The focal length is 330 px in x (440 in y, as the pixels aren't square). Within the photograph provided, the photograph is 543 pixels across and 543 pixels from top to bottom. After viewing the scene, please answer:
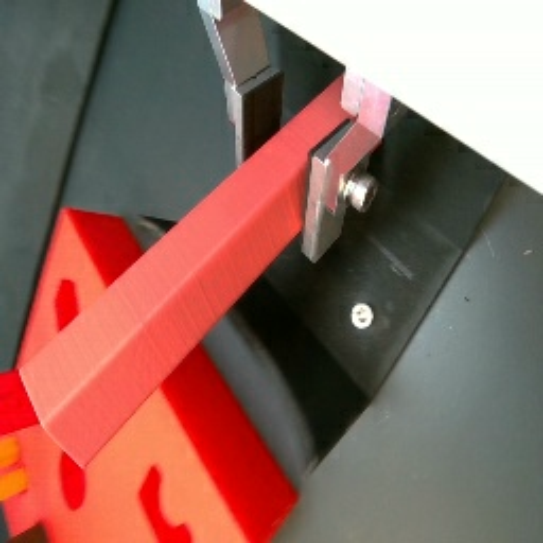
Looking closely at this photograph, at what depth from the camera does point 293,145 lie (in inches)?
5.25

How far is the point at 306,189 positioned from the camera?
0.435ft

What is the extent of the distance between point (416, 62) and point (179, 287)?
0.080m

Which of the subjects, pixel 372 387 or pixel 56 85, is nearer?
pixel 372 387

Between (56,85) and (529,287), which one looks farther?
(56,85)

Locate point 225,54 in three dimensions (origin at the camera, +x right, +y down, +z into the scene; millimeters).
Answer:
(-15, -64, 127)

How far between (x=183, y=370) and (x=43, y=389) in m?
0.122

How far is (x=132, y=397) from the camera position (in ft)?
0.354

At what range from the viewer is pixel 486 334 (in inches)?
5.88

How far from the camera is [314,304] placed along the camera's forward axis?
18.8cm

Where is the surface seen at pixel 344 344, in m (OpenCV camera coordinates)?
(0.043, 0.029, 0.178)

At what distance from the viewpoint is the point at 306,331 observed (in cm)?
18.4

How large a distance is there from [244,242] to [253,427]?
128 millimetres

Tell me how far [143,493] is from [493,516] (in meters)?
0.189

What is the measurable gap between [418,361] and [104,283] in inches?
7.78

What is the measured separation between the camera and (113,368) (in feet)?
0.328

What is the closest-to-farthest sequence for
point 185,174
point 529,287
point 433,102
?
point 433,102 → point 529,287 → point 185,174

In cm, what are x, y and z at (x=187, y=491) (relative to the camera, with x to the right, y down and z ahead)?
(-4.2, 9.0, 18.1)

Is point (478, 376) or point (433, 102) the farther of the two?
point (478, 376)

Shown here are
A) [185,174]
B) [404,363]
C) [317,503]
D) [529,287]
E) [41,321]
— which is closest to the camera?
[529,287]

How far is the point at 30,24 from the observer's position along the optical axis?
0.961ft

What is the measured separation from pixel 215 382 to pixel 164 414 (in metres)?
0.041

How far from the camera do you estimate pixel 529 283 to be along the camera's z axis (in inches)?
5.57
